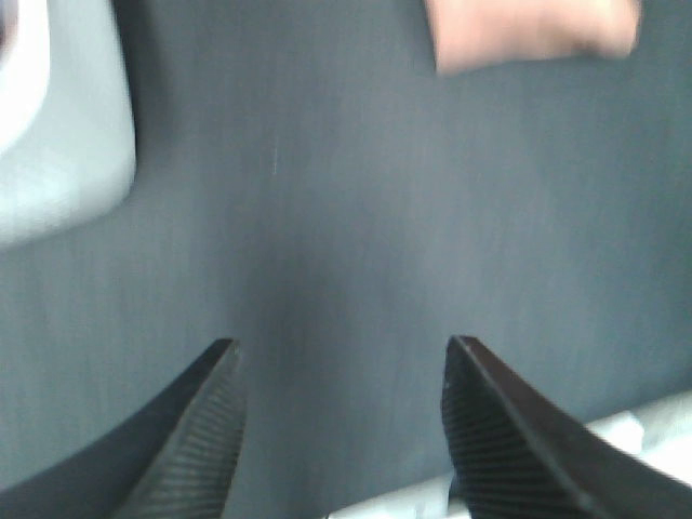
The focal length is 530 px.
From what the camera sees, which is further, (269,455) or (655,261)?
(655,261)

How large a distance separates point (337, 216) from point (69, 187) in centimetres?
18.4

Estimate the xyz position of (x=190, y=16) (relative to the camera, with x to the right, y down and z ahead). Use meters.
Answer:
(-0.120, -0.172, 0.422)

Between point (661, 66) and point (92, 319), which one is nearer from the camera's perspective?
point (92, 319)

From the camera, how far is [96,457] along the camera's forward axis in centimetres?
7.2

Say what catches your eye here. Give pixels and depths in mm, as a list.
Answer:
- towel (533, 30): 455 mm

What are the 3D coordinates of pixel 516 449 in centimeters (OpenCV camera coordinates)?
(2.6, 3.2, 8.0)

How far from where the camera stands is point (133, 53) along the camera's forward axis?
1.349ft

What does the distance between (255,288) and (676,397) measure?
33.9cm

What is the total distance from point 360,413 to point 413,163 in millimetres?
196

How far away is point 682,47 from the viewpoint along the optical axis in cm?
46.9

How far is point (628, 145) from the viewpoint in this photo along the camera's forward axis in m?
0.450

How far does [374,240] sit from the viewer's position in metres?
0.413

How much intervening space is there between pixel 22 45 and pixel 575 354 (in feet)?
1.333

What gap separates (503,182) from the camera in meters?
0.433

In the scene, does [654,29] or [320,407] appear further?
[654,29]

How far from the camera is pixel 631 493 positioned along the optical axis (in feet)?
0.208

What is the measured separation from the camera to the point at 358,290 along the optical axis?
40.6cm
